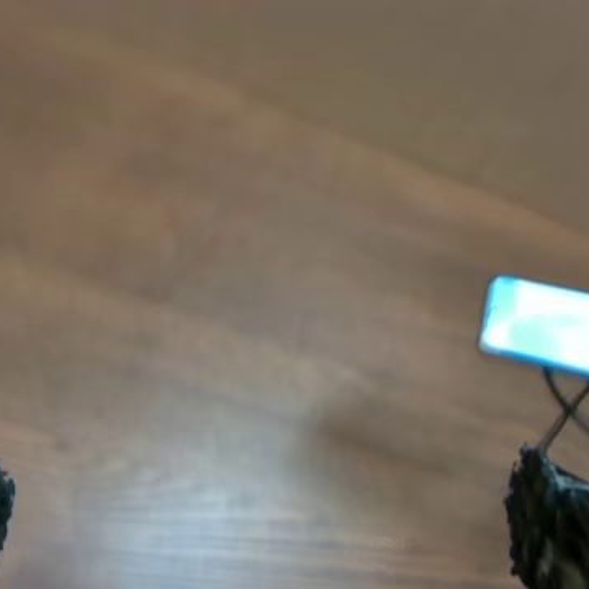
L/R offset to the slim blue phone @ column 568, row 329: Right by 21.5 centimeters
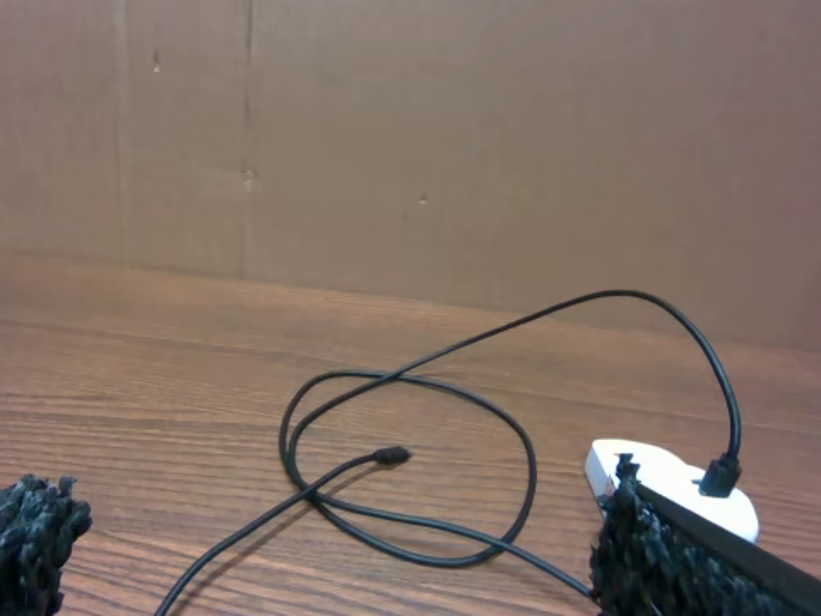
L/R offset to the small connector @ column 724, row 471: Right by 19.7 centimeters
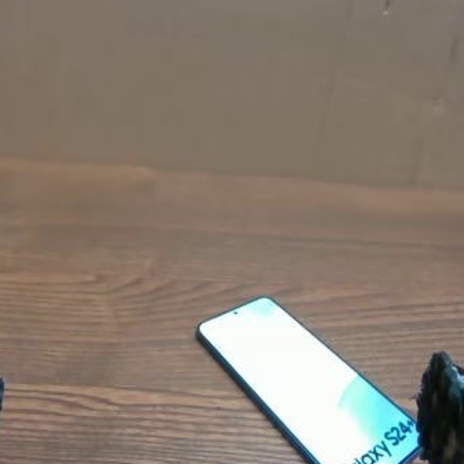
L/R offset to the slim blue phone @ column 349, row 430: Right by 8.3 centimeters
